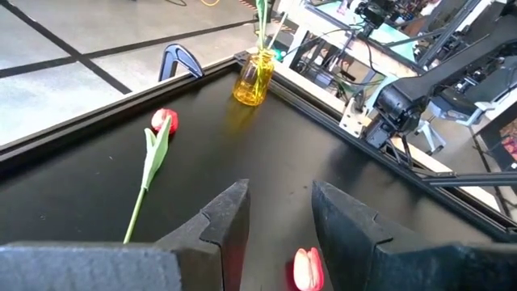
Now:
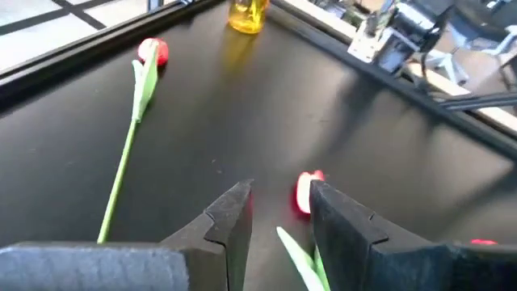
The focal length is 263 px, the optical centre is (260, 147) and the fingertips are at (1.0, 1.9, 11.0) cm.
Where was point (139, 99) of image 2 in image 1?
[149, 168]
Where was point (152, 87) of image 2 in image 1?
[162, 157]
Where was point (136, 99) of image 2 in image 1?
[146, 169]
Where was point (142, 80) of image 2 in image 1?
[154, 150]
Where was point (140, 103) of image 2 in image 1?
[149, 172]
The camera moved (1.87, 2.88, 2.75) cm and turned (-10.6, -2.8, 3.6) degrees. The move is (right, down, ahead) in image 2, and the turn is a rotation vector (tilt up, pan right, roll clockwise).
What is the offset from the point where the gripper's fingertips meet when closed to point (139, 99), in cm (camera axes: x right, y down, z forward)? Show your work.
Same point in image 1: (149, 168)
Lens distortion: small
With the camera's turn undone = (149, 168) rotated by (10.6, 2.8, -3.6) degrees = (164, 126)
Parallax in y = 126 - 99 = 27 px
Pixels from centre = 126 - 147 = -21 px
Depth = (focal length * move down - pixels from centre * move ahead) / parallax = (263 * 2.88 - (-21) * 2.75) / 27 = (757.44 - (-57.75)) / 27 = 815.19 / 27 = 30.2 cm
Right of the camera ≈ -14.0 cm
Down from the camera ≈ -5.7 cm
Offset = (right, down, depth) - fingertips = (-14.0, -5.7, 30.2) - (1.0, 1.9, 11.0) = (-15.0, -7.6, 19.2) cm
Between the fingers? no
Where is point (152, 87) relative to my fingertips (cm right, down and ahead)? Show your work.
Same point in image 1: (162, 157)
Lens distortion: small
With the camera's turn undone = (162, 157) rotated by (10.6, 2.8, -3.6) degrees = (175, 114)
Parallax in y = 114 - 87 = 27 px
Pixels from centre = 114 - 147 = -33 px
Depth = (focal length * move down - pixels from centre * move ahead) / parallax = (263 * 2.88 - (-33) * 2.75) / 27 = (757.44 - (-90.75)) / 27 = 848.19 / 27 = 31.4 cm
Right of the camera = (x - centre x) * depth / focal length = (152 - 260) * 31.4 / 263 = -12.9 cm
Down from the camera = (y - centre y) * depth / focal length = (87 - 147) * 31.4 / 263 = -7.2 cm
Offset = (right, down, depth) - fingertips = (-12.9, -7.2, 31.4) - (1.0, 1.9, 11.0) = (-13.9, -9.1, 20.4) cm
Between the fingers? no
